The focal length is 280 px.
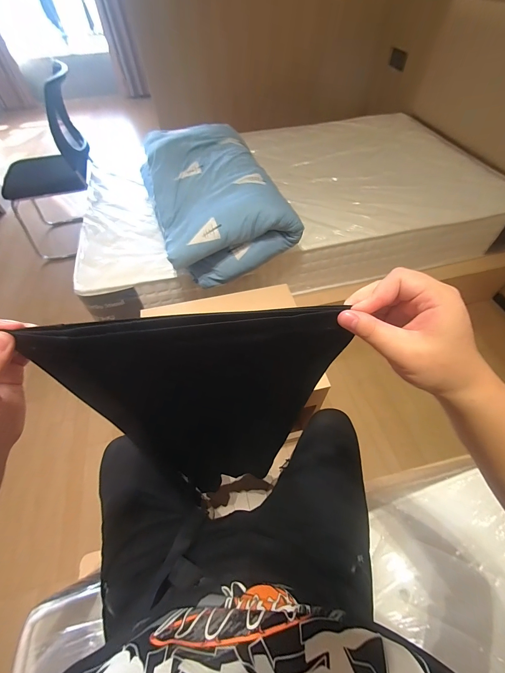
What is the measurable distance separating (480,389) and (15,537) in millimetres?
1500

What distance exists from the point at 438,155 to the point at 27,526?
249.2 cm

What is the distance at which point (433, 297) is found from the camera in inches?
8.52

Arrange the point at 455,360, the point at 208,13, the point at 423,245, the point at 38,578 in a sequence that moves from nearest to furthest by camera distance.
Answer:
the point at 455,360, the point at 38,578, the point at 423,245, the point at 208,13

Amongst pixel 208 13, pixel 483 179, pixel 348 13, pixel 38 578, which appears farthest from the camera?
pixel 348 13

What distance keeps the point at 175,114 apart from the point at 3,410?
6.842 ft

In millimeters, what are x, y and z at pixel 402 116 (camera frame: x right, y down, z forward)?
(972, -1433, 1827)

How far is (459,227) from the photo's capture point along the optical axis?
3.835ft

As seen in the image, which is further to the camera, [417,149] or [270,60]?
[270,60]

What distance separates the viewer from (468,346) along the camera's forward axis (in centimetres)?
21.7

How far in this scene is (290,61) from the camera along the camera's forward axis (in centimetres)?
172.9

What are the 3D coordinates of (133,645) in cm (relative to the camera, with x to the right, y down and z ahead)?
(-10.2, 26.5, 24.5)

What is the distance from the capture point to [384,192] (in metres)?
1.282

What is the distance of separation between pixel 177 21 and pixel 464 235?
5.894ft

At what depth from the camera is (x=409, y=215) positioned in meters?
1.195

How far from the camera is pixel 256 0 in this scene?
150.3cm

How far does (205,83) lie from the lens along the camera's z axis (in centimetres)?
166.7

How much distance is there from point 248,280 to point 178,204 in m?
0.367

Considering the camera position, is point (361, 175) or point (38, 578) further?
point (361, 175)

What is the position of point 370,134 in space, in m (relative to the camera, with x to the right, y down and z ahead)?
(0.673, -1.151, 1.605)

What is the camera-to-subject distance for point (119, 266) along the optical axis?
1.021 m

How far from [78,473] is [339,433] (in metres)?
1.015

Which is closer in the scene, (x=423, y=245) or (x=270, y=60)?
(x=423, y=245)
